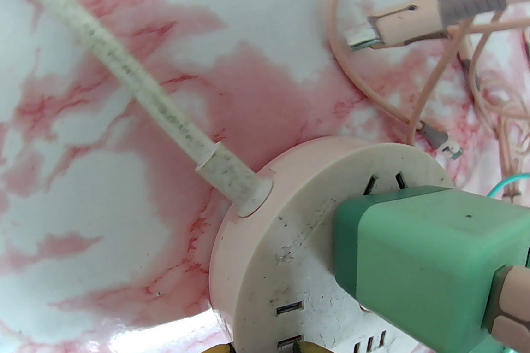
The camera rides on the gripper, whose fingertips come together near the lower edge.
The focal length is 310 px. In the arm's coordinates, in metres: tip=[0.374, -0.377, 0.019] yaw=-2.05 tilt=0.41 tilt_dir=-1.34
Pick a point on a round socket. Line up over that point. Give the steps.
Round socket: pixel (271, 251)
Going straight down, the gripper lands at: (245, 345)
Gap right in the image ≈ 0.005 m
Gap up in the image ≈ 0.036 m
Image right, in the arm's axes = (cos(yaw), sin(yaw)) = (cos(-2.05), sin(-2.05)) = (-0.461, -0.887)
Image up, in the arm's axes = (-sin(yaw), cos(yaw)) = (0.887, -0.461)
Move = gap right * image right + gap up * image up = 0.005 * (-0.461, -0.887) + 0.036 * (0.887, -0.461) = (0.030, -0.021) m
Target = tip + move = (0.374, -0.377) + (0.030, -0.021) = (0.404, -0.398) m
Length of the move = sqrt(0.030^2 + (-0.021)^2) = 0.037 m
Lined up before the move (within 0.02 m)? 0.037 >= 0.02, so no
